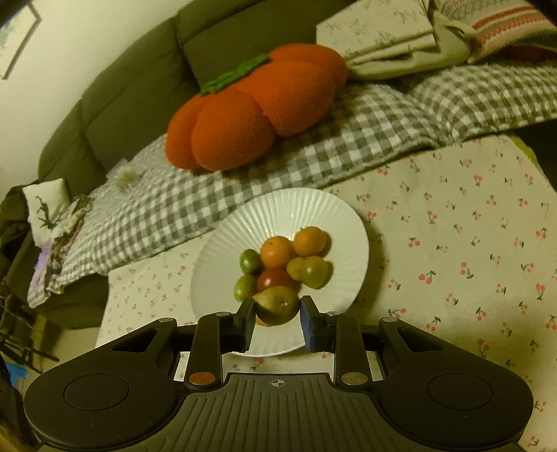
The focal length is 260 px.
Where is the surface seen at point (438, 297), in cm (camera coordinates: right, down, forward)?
(15.1, 5.4, 21.0)

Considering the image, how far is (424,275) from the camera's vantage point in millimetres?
229

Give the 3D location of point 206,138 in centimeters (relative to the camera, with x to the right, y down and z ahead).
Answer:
(-10.5, -14.7, 34.4)

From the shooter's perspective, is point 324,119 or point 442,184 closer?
point 442,184

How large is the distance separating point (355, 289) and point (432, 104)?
0.365 meters

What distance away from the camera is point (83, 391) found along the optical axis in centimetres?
4.1

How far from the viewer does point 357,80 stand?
43.5 centimetres

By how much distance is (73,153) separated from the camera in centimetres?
87.9

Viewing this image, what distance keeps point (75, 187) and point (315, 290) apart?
4.146 ft

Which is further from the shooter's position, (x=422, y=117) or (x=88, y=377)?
(x=422, y=117)

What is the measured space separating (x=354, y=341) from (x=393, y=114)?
376mm

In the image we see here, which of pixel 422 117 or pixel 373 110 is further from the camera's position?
pixel 373 110

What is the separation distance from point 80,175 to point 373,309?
1286 mm

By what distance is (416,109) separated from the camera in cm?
33.8

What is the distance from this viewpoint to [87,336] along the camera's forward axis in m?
1.020

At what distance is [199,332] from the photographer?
0.267ft

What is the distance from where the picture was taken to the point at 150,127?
80.8 cm

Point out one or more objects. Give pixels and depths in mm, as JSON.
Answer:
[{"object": "plate", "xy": [222, 243], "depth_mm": 341}]
